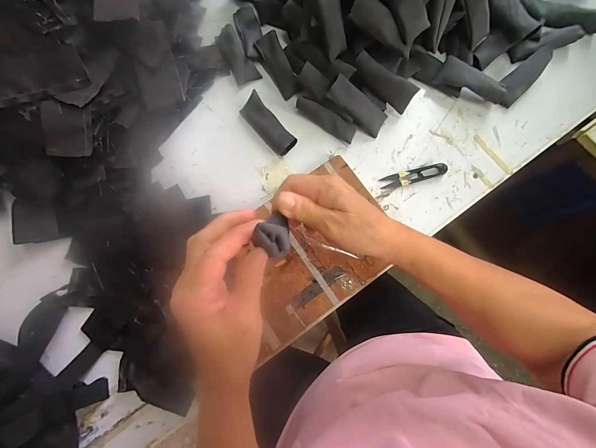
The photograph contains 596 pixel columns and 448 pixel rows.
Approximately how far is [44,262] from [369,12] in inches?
23.03

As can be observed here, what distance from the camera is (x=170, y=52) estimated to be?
404 millimetres

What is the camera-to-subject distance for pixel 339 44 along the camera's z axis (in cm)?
41.9

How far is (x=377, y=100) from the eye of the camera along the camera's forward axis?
0.451 meters

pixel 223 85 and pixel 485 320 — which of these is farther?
pixel 223 85

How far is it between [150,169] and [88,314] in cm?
22.7

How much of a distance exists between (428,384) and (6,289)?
57.9 cm

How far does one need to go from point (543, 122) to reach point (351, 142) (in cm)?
30.7

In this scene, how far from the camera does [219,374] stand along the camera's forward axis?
20.3 centimetres

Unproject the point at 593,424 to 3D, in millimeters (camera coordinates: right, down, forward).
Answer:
(193, 131, 187)

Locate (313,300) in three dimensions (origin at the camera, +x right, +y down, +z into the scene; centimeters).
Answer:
(2.1, 10.6, 40.0)

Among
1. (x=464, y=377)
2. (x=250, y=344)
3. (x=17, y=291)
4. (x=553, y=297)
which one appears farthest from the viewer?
(x=17, y=291)

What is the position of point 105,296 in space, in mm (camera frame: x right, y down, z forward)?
(-276, 103, 410)

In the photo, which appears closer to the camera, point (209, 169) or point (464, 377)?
point (464, 377)

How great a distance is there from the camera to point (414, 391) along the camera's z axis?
297 millimetres

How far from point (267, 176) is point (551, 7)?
537mm

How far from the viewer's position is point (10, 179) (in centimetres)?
40.5

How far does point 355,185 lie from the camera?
432 mm

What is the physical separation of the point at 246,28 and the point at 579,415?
0.611 metres

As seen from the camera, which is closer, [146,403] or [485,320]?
[485,320]

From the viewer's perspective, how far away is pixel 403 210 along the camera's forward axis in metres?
0.434

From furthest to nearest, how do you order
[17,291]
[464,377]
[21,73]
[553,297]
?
[17,291], [21,73], [464,377], [553,297]

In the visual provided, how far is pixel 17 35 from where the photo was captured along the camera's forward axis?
0.366 meters
